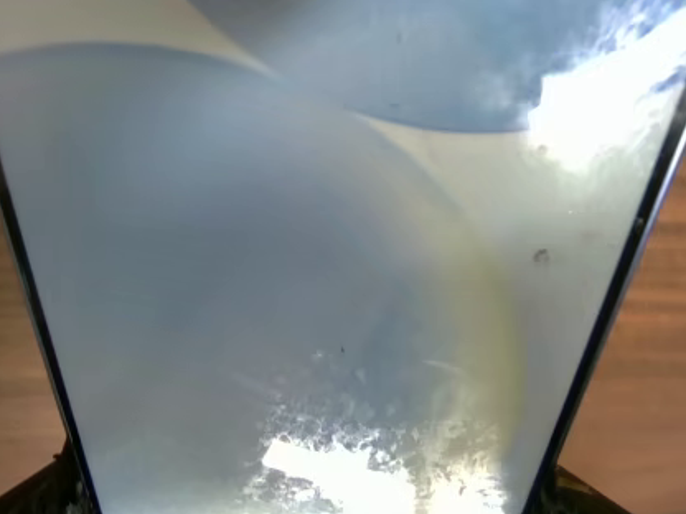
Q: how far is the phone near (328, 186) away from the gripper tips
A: 5.9 centimeters
